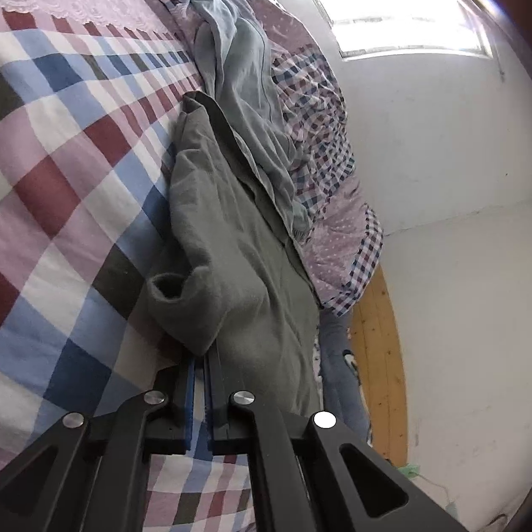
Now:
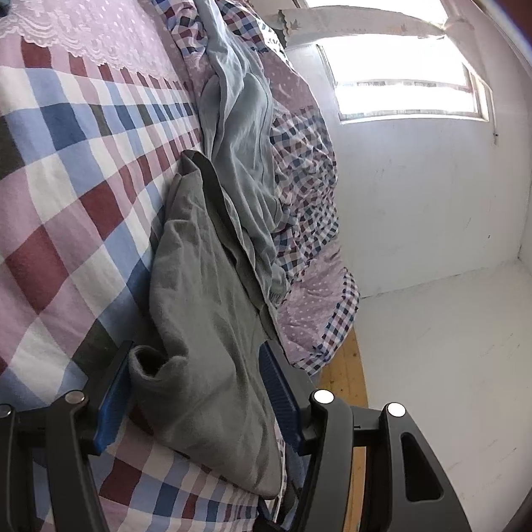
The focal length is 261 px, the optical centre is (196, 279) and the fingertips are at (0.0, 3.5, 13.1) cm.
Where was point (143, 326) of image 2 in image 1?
[164, 250]
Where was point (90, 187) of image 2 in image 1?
[93, 121]
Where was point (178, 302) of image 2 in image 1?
[199, 215]
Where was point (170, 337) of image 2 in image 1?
[193, 247]
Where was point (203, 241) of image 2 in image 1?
[217, 170]
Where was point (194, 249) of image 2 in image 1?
[209, 176]
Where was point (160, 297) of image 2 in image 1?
[181, 212]
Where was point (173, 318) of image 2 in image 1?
[195, 229]
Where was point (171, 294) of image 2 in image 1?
[192, 208]
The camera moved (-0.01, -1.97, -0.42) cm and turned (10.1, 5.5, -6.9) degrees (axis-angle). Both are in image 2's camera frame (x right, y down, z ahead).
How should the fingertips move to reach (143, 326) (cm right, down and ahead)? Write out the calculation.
Same point in image 1: (164, 250)
Lens distortion: small
With the camera's turn undone = (164, 250) rotated by (-10.1, -5.5, 6.9) degrees = (139, 291)
Disparity in y = 291 - 326 = -35 px
Pixels from centre = 291 - 279 = 12 px
Depth = (focal length * move down - pixels from centre * move ahead) / disparity = (261 * (-1.97) - 12 * (-0.42)) / (-35) = (-514.17 - (-5.04)) / (-35) = -509.13 / (-35) = 14.5 cm
Right of the camera = (x - centre x) * depth / focal length = (143 - 196) * 14.5 / 261 = -2.9 cm
Down from the camera = (y - centre y) * depth / focal length = (326 - 279) * 14.5 / 261 = 2.6 cm
From the fingertips = (right, down, depth) - fingertips = (-2.9, 2.6, 14.5) - (0.0, 3.5, 13.1) = (-2.9, -0.9, 1.4) cm
Between the fingers? no
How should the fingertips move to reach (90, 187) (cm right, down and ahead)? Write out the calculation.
Same point in image 1: (93, 121)
Lens distortion: too large to triangulate
Depth ~ 11.3 cm
Right of the camera ~ -5.1 cm
Down from the camera ~ -4.4 cm
From the fingertips = (right, down, depth) - fingertips = (-5.1, -4.4, 11.3) - (0.0, 3.5, 13.1) = (-5.1, -7.9, -1.8) cm
Between the fingers? no
